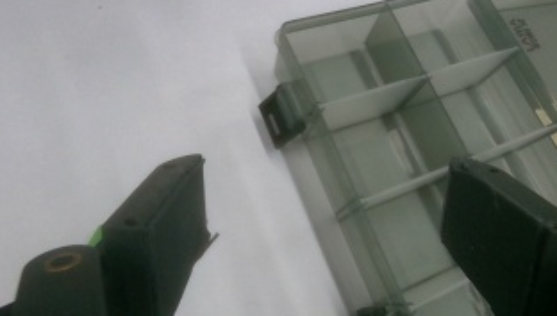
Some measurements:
The spot at pixel (318, 268) appears at a camera distance of 198 millimeters.
Seen from the camera, the box located at (436, 118) lies at a depth of 200 millimeters.
The spot at pixel (318, 268) lies at a distance from the box located at (436, 118) of about 99 millimeters.
